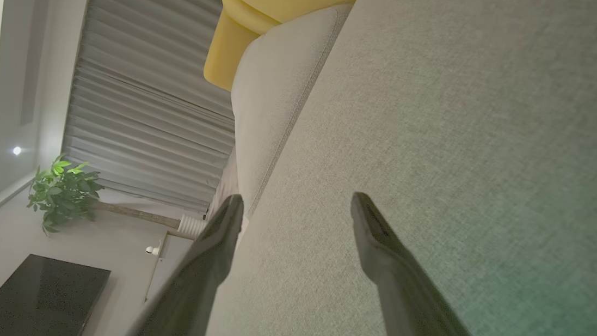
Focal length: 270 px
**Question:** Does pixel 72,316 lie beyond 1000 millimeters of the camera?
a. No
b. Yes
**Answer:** b

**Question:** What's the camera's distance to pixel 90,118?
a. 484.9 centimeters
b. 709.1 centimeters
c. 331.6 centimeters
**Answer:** c

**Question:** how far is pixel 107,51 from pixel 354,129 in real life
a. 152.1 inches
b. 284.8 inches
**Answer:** a

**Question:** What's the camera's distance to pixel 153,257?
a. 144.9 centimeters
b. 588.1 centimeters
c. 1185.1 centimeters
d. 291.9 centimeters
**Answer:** d

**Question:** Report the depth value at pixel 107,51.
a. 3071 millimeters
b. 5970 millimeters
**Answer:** a

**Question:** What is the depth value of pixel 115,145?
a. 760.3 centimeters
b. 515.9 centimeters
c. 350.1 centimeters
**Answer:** c

